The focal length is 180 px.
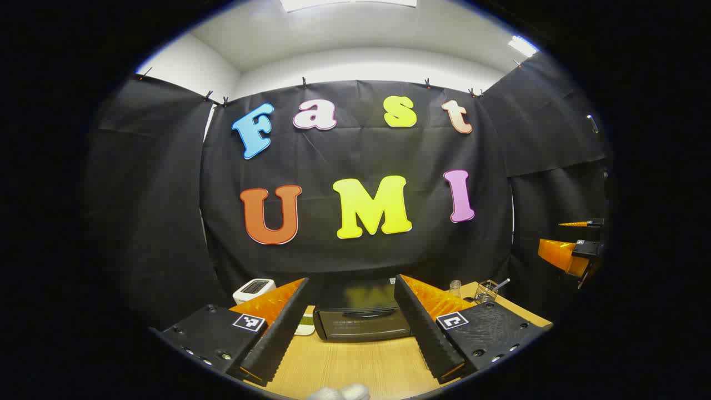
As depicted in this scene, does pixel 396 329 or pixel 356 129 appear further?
pixel 356 129

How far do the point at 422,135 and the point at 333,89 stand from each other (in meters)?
0.578

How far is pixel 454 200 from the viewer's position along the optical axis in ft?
2.561

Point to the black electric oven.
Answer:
[361,319]

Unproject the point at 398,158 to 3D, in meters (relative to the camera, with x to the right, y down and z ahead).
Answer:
(0.213, -0.242, 0.798)

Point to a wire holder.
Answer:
[488,289]

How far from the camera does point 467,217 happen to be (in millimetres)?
777

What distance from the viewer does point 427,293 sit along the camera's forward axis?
0.104 meters

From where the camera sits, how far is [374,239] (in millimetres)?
764

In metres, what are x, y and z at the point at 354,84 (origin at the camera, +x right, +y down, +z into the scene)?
(0.003, -0.777, 0.806)

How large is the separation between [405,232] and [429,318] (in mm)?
733

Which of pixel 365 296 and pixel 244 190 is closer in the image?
pixel 365 296

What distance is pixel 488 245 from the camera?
762mm

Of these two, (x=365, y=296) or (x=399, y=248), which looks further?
(x=399, y=248)

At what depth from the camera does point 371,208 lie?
0.781 metres

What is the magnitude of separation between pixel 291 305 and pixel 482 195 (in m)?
1.037

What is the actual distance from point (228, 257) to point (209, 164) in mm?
552

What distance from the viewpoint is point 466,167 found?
0.795 meters

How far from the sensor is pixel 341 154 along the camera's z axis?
787 millimetres
